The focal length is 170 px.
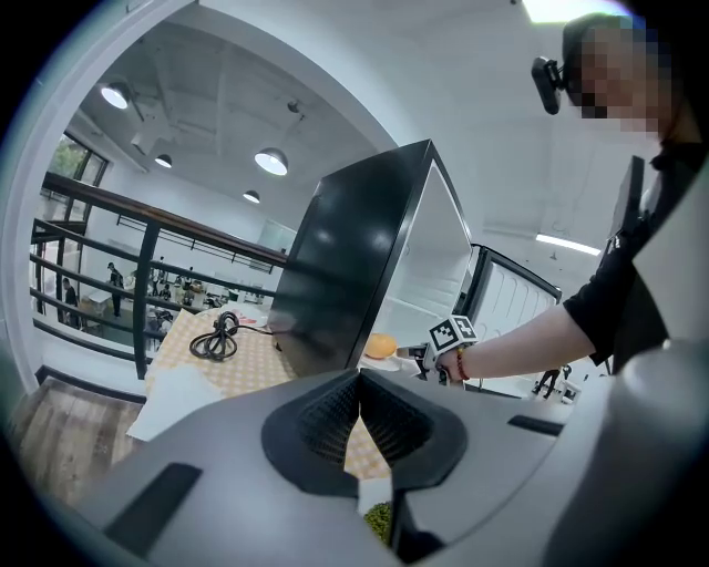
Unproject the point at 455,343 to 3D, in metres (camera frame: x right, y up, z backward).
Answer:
(0.194, -0.115, -0.293)

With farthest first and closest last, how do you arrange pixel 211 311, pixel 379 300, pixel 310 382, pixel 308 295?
1. pixel 211 311
2. pixel 308 295
3. pixel 379 300
4. pixel 310 382

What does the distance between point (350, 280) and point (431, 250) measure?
0.437 meters

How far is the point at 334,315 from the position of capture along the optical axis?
0.258 m

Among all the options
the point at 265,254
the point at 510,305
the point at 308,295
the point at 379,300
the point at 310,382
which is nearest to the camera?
the point at 310,382

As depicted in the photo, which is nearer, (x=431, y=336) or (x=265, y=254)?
(x=431, y=336)

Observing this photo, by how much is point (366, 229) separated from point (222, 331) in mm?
378

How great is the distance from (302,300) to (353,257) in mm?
153

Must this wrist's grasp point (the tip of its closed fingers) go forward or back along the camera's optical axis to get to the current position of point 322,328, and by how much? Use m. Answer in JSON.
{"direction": "forward", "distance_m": 0.159}

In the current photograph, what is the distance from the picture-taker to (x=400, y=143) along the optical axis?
1166 mm

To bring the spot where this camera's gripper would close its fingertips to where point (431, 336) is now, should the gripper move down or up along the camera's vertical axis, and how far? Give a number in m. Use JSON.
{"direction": "down", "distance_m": 0.058}

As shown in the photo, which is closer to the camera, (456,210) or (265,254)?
(456,210)

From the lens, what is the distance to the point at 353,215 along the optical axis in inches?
11.20

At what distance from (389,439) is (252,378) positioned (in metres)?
0.300

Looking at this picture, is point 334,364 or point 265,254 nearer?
point 334,364

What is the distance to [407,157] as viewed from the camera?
0.230 meters

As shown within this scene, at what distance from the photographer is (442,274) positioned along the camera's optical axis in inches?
21.04

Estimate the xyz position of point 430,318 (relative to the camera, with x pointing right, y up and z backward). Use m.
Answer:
(0.243, -0.109, -0.526)

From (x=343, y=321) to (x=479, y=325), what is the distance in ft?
1.524

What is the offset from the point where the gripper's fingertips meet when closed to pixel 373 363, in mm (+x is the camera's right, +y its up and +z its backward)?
(33, -139, -279)

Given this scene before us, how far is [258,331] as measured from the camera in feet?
1.390

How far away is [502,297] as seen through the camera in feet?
1.470

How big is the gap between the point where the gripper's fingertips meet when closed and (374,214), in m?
0.216

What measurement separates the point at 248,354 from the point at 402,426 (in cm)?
37.5

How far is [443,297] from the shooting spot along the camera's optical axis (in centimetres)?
51.5

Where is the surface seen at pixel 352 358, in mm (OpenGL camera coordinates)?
(-6, -99, -217)

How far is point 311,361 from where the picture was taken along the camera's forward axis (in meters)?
0.272
